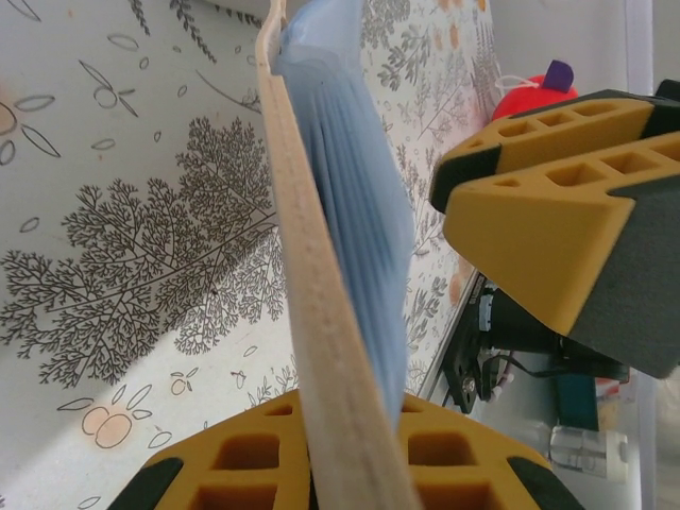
Question: I need the actual distance from the surface at <578, 360> to the wallet near <319, 276>, not the on-screen one.
A. 135.1 cm
B. 70.8 cm
C. 257.7 cm
D. 37.1 cm
Answer: D. 37.1 cm

Question: Who's closer to the camera, the surface at <196, 75> or the wallet near <319, 276>?
A. the surface at <196, 75>
B. the wallet near <319, 276>
Answer: B. the wallet near <319, 276>

Question: Looking at this photo, what's the depth of the surface at <24, 194>?
A. 11.4 cm
B. 6.2 cm
C. 3.4 cm
D. 20.8 cm
Answer: A. 11.4 cm

